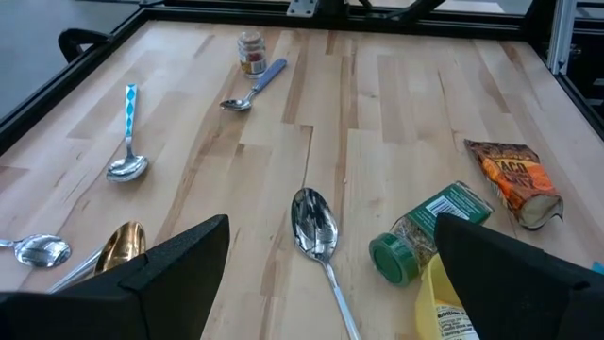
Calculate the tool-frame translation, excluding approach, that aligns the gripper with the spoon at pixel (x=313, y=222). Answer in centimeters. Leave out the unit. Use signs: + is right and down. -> [-0.3, 8.0]
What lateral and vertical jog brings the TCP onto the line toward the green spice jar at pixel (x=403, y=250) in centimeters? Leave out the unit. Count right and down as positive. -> [6.7, 8.3]
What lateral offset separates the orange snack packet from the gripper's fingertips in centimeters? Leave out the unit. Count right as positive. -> 21.8
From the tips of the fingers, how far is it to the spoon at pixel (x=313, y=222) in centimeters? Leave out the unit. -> 16.7
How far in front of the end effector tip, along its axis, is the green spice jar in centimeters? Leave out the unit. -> 10.8
